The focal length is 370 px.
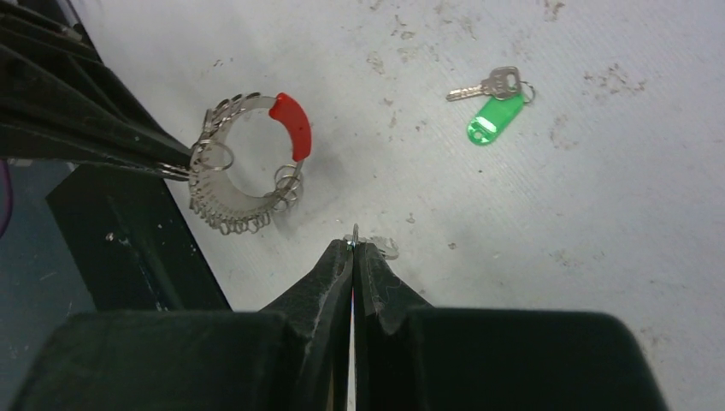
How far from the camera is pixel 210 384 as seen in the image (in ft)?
0.100

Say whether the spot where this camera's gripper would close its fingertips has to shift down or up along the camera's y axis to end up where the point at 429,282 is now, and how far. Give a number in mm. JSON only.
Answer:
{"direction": "down", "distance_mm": 41}

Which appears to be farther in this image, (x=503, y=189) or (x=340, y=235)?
(x=340, y=235)

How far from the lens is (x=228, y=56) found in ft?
1.121

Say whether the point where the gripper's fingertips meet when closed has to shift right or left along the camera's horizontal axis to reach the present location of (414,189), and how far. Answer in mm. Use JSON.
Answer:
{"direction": "right", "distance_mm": 45}

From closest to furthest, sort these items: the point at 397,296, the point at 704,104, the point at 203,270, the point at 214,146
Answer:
the point at 397,296 → the point at 214,146 → the point at 704,104 → the point at 203,270

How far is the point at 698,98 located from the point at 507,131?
0.388 ft

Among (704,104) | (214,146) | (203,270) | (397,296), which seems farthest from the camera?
(203,270)

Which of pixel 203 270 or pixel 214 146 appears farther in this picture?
pixel 203 270

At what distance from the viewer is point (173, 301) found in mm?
348

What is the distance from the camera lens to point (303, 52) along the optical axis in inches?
12.62

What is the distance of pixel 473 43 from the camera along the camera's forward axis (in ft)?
0.922

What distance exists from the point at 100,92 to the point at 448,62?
229mm

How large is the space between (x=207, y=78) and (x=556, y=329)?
14.83 inches

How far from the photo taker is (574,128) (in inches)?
10.22

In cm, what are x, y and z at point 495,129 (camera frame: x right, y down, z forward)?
(9.9, -5.5, 27.1)

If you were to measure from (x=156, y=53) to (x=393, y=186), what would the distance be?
27.6cm

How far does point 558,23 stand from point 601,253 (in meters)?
0.166

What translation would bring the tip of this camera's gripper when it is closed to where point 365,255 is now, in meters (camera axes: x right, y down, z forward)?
(0.005, -0.001, -0.026)

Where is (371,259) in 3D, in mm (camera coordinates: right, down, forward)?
(4, 17, 118)

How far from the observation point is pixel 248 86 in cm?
33.5

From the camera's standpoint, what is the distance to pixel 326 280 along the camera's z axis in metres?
0.100

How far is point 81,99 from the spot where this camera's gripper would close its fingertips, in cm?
13.6

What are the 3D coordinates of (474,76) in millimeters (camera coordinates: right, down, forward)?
(87, -97, 280)

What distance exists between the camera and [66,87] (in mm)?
157

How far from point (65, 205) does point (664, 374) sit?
54.4cm

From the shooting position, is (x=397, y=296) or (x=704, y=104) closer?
(x=397, y=296)
